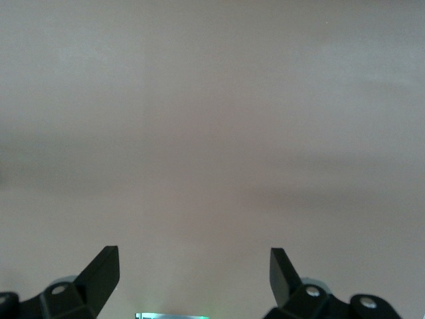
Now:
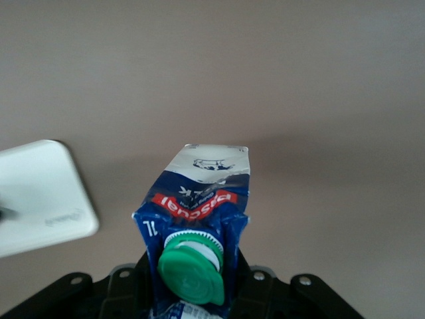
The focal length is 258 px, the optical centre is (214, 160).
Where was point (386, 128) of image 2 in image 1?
[254, 145]
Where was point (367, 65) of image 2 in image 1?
[241, 85]
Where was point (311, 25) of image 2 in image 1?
[195, 38]
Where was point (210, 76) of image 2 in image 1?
[98, 63]
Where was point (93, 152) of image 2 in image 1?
out of view
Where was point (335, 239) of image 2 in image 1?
[199, 239]
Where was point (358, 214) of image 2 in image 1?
[222, 219]
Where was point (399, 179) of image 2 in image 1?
[261, 194]
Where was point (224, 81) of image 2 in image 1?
[111, 71]
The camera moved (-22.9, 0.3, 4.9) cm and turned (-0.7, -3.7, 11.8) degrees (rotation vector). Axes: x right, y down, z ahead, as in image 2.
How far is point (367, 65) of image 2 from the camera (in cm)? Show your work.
Same point in image 1: (241, 85)
Lens distortion: small
Without the rotation = (241, 85) rotated by (0.7, 3.7, -11.8) degrees = (242, 75)
Parallax in x = 242 - 367 = -125 px
Pixels from centre = 242 - 214 = 28 px
Depth = (focal length · move right - pixels from centre · move ahead) / parallax = (258 · (-22.9) - 28 · 4.9) / (-125) = (-5908.2 - 137.2) / (-125) = -6045.4 / (-125) = 48.4 cm
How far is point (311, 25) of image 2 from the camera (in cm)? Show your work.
Same point in image 1: (195, 38)
Lens distortion: small
Without the rotation = (195, 38) rotated by (0.7, 3.7, -11.8) degrees = (187, 40)
Parallax in x = 187 - 311 = -124 px
Pixels from centre = 187 - 214 = -27 px
Depth = (focal length · move right - pixels from centre · move ahead) / parallax = (258 · (-22.9) - (-27) · 4.9) / (-124) = (-5908.2 - (-132.3)) / (-124) = -5775.9 / (-124) = 46.6 cm
